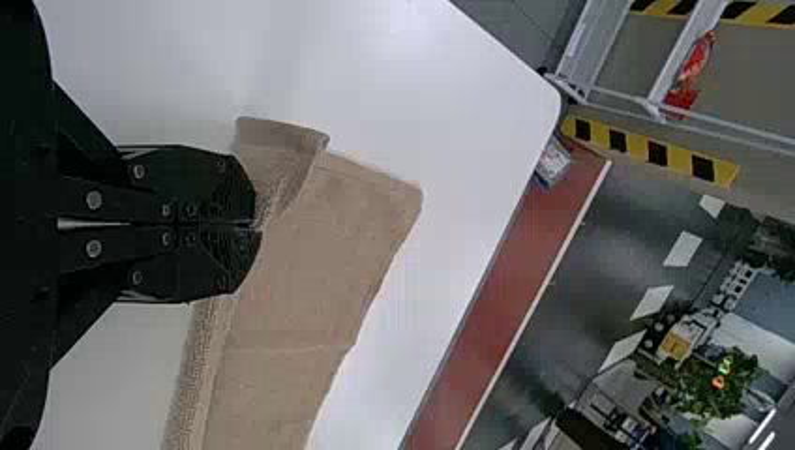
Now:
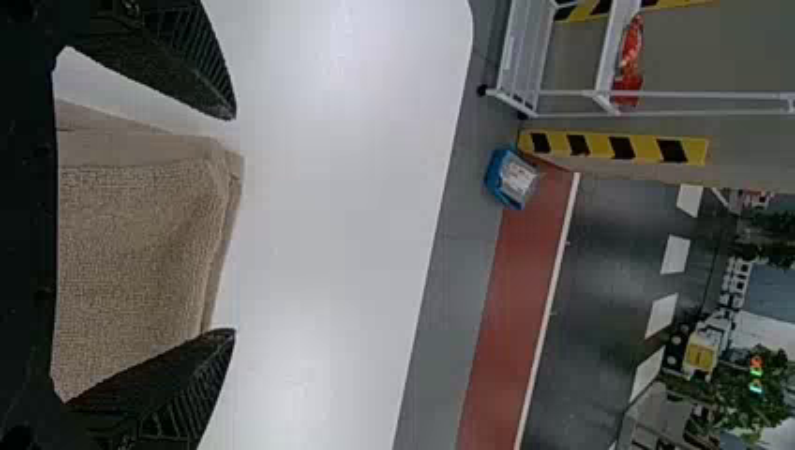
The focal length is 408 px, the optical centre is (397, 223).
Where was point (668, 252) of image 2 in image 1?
[677, 246]
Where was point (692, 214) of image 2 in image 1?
[713, 215]
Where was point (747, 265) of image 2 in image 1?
[751, 271]
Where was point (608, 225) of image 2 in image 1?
[625, 213]
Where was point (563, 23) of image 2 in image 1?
[638, 15]
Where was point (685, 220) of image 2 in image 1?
[703, 219]
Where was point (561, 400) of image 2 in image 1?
[538, 357]
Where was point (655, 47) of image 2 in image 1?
[720, 63]
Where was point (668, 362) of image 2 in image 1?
[644, 345]
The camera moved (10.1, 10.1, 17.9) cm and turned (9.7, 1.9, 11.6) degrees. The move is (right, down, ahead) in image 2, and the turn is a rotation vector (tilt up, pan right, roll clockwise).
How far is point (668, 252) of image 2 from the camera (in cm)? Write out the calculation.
In image 1: (677, 246)
Lens distortion: small
With the camera's turn undone = (677, 246) rotated by (-9.7, -1.9, -11.6) degrees = (667, 259)
Parallax in y = 259 - 252 = 7 px, too small to triangulate
Depth ≈ 577.6 cm
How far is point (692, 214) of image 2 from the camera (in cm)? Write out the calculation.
In image 1: (713, 215)
Lens distortion: small
With the camera's turn undone = (713, 215) rotated by (-9.7, -1.9, -11.6) degrees = (690, 223)
Parallax in y = 223 - 214 = 9 px, too small to triangulate
Depth ≈ 665.4 cm
